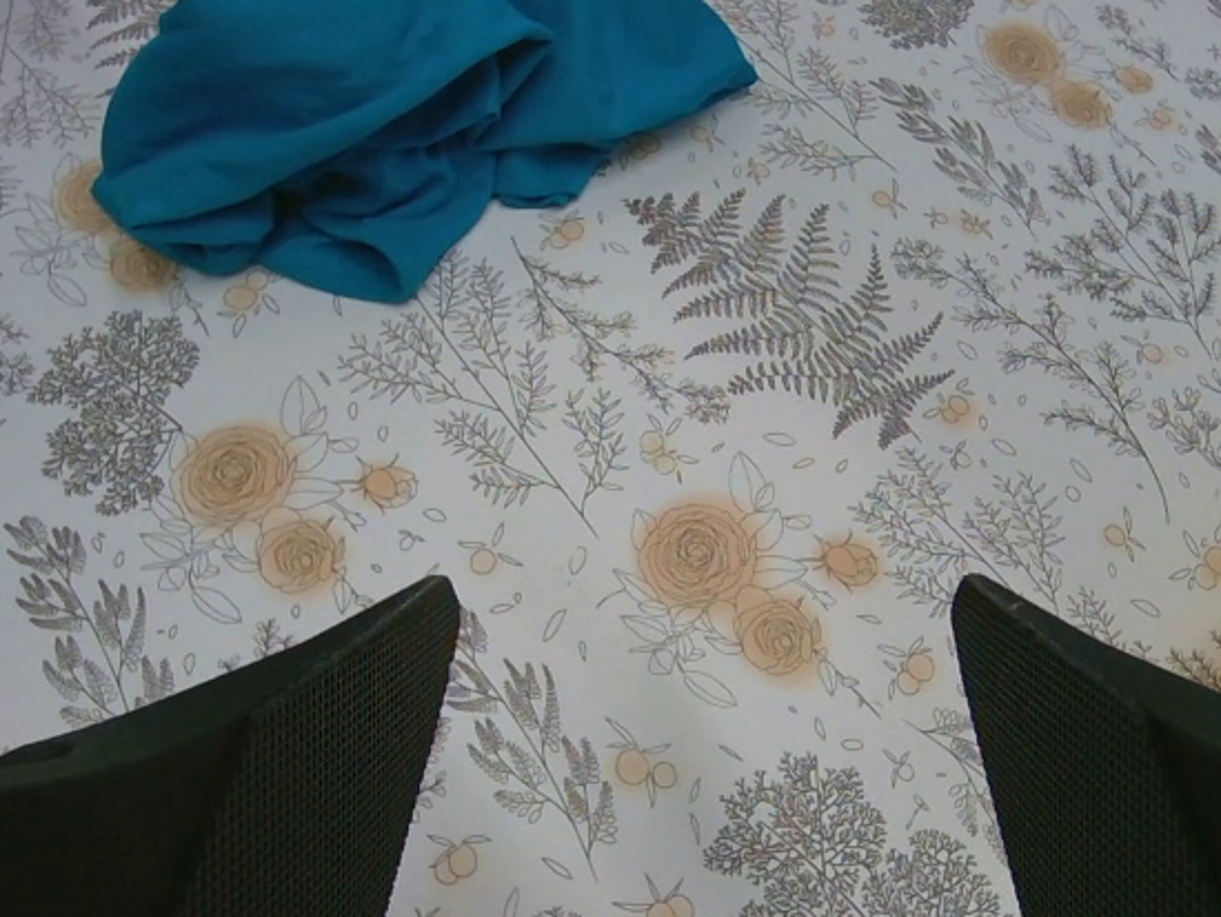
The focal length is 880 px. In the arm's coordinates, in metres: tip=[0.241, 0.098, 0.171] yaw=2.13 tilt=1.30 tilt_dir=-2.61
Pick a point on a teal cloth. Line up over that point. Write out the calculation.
Teal cloth: pixel (334, 107)
Where the gripper would land: (664, 738)
Offset right in the picture ≈ -0.126 m
Offset up in the picture ≈ 0.205 m
Picture right, in the arm's axes = (cos(yaw), sin(yaw)) = (cos(2.13), sin(2.13)) = (-0.531, 0.848)
Picture up, in the arm's axes = (-sin(yaw), cos(yaw)) = (-0.848, -0.531)
Move = offset right * picture right + offset up * picture up = -0.126 * (-0.531, 0.848) + 0.205 * (-0.848, -0.531) = (-0.107, -0.216) m
Goal = tip + move = (0.241, 0.098) + (-0.107, -0.216) = (0.134, -0.118) m
Length of the move = sqrt((-0.107)^2 + (-0.216)^2) = 0.241 m
Lined up to begin with (within 0.02 m)? 0.241 >= 0.02, so no
